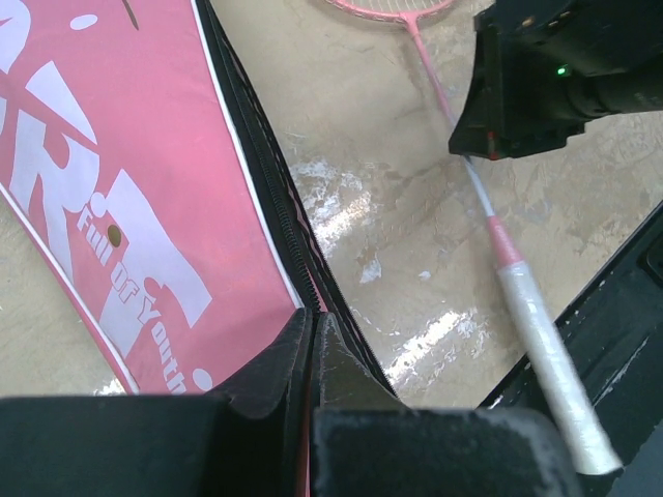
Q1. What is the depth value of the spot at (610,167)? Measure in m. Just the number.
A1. 0.414

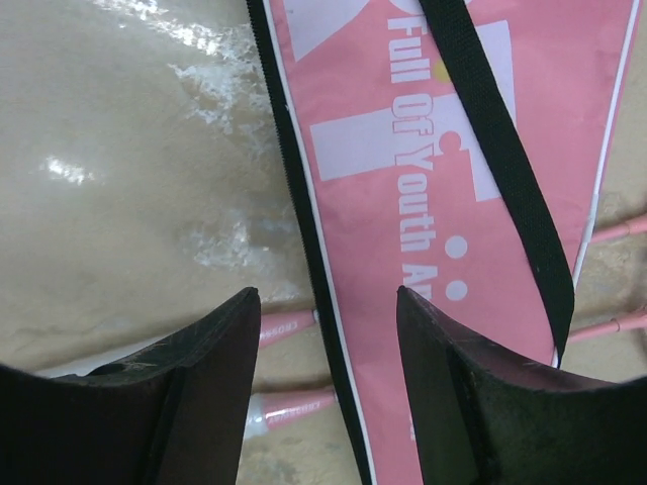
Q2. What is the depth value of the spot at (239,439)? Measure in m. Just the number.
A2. 0.115

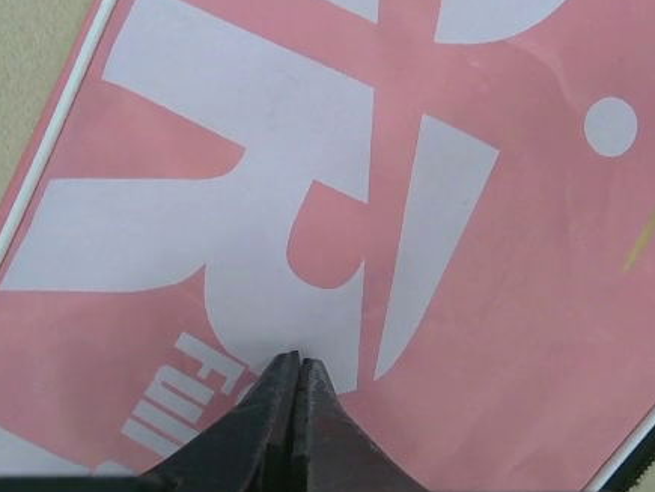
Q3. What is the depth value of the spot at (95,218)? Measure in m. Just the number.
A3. 0.164

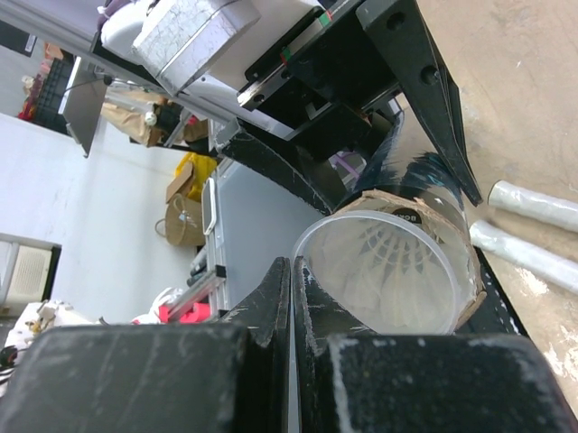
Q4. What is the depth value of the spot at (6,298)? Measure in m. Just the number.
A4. 1.819

